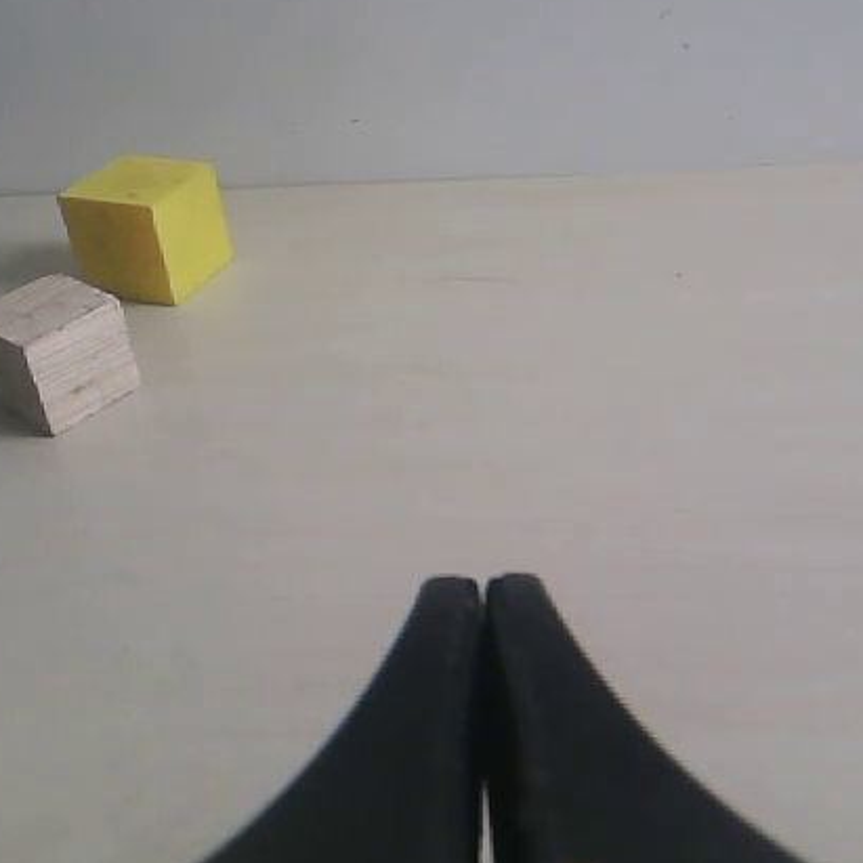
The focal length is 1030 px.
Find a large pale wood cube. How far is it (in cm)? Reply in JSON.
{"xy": [49, 343], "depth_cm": 45.6}
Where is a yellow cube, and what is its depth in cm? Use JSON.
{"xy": [148, 227], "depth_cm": 54.5}
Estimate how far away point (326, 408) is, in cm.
47.9
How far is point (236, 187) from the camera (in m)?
0.702
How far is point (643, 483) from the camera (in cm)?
41.9
